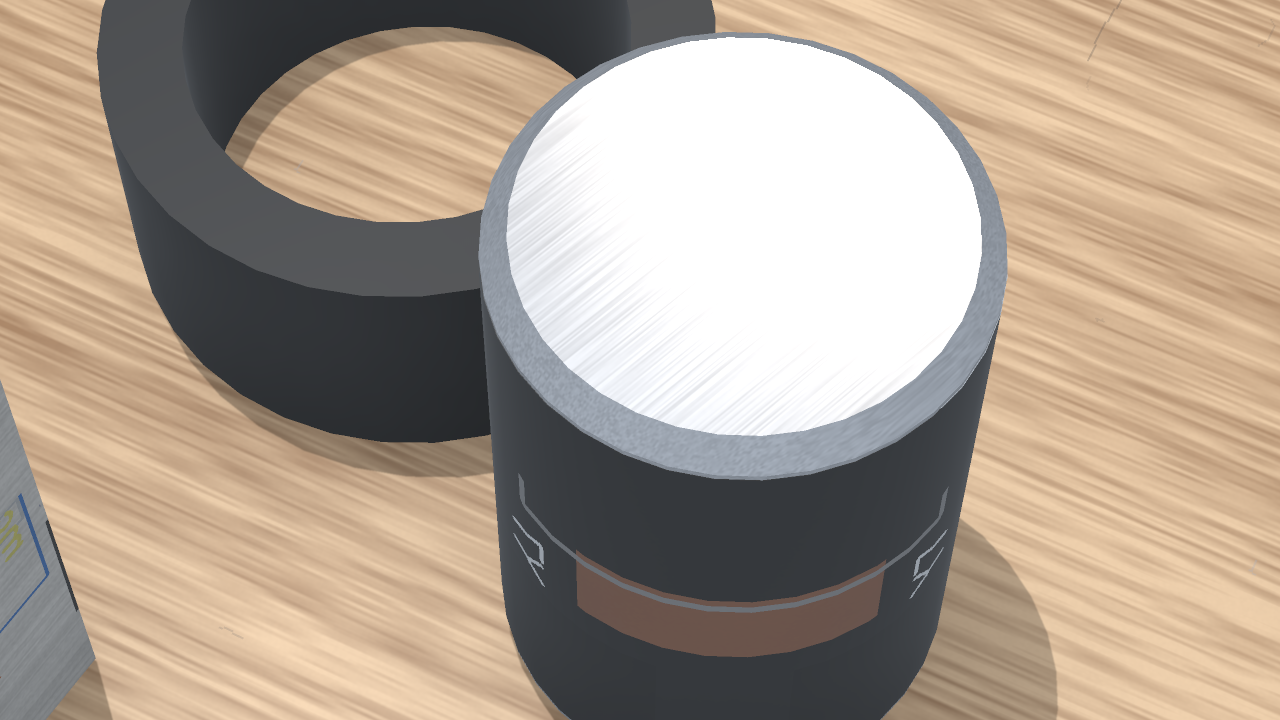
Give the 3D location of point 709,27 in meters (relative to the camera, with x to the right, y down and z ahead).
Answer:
(0.012, -0.056, 0.520)

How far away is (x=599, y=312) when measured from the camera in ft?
1.37

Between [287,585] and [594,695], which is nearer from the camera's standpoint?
[594,695]

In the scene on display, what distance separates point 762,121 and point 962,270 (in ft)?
0.12

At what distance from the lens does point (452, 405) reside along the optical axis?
1.719 ft

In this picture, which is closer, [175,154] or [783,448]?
[783,448]

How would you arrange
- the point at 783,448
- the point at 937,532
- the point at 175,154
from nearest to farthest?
the point at 783,448
the point at 937,532
the point at 175,154

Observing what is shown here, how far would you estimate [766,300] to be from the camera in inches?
16.52

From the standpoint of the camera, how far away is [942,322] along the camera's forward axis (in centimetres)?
41.8

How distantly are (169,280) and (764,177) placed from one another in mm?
138

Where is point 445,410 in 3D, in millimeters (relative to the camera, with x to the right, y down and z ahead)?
(-33, 9, 525)

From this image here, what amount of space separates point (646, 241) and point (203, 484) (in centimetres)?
13.5

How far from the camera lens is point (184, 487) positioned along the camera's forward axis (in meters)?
0.53

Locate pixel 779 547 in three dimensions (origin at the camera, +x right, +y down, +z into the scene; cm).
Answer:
(1.9, 2.6, 42.8)

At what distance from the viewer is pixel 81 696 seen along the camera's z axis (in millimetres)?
509

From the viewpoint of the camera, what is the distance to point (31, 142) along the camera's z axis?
0.57 meters

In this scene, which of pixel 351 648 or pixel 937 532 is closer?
pixel 937 532

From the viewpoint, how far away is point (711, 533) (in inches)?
16.71

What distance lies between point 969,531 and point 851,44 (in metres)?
0.10

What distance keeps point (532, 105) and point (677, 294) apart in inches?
6.21

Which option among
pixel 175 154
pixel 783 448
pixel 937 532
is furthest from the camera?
pixel 175 154

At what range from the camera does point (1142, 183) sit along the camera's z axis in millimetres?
563
